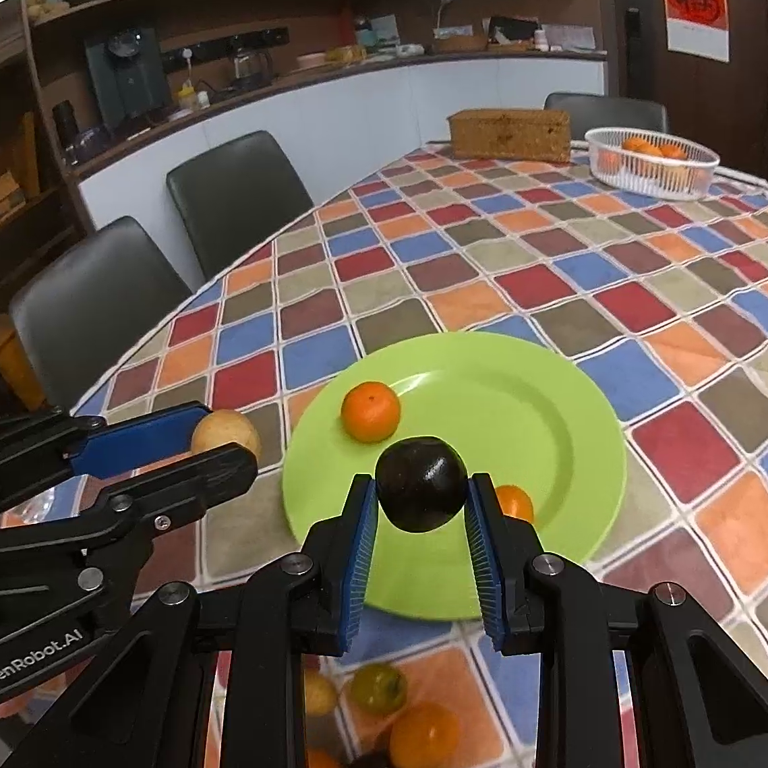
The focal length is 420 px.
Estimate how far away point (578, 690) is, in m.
0.046
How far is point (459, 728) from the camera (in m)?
0.137
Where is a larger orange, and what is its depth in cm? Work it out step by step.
Location: (371, 411)
Edge pixels: (370, 381), (370, 444)
Size in the image = 444 - 381 = 63 px
True size ≈ 4.2 cm
Distance = focal length × true size / size in the image = 420 × 4.2 / 63 = 28.0 cm
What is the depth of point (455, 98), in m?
1.606
